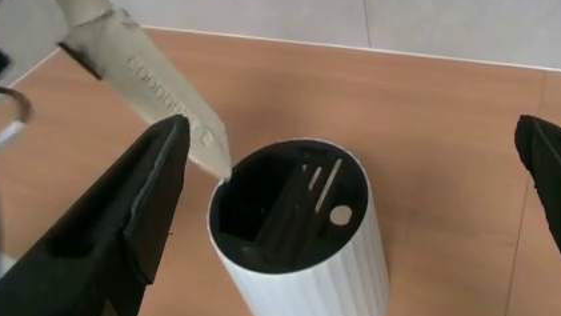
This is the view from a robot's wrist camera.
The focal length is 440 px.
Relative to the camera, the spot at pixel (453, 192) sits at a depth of 590 millimetres.
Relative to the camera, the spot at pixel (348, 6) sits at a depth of 784 millimetres.
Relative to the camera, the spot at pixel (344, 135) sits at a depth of 718 millimetres.
